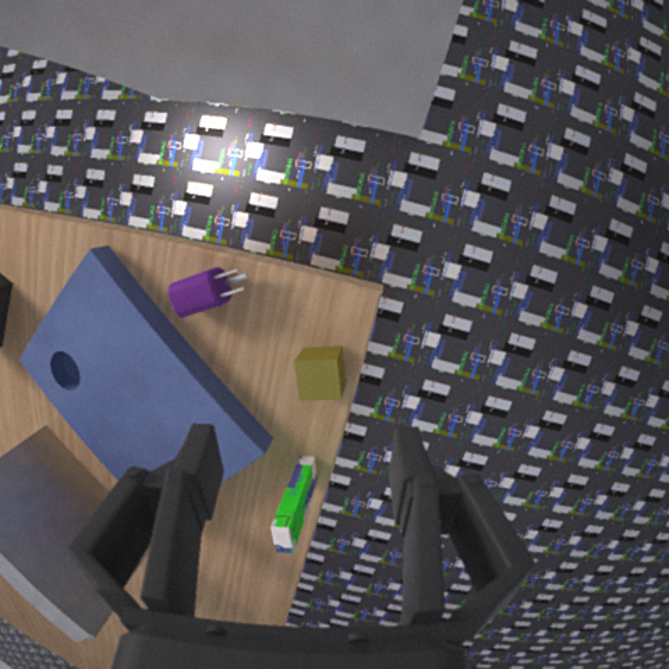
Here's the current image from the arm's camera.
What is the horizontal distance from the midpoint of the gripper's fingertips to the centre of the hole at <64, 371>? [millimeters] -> 240
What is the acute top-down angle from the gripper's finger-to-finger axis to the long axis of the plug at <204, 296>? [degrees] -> 17
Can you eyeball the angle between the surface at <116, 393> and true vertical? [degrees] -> 90
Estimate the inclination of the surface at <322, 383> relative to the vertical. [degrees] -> 90
